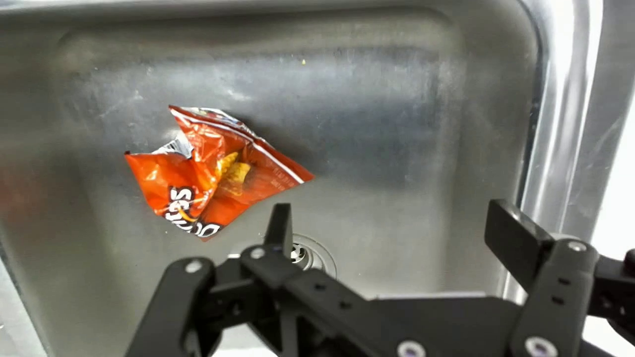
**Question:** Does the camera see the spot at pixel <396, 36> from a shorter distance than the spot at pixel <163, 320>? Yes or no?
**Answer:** No.

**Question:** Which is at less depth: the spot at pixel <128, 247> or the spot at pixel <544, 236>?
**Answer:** spot at pixel <544, 236>

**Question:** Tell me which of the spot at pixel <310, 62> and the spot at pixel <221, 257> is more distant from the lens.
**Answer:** spot at pixel <221, 257>

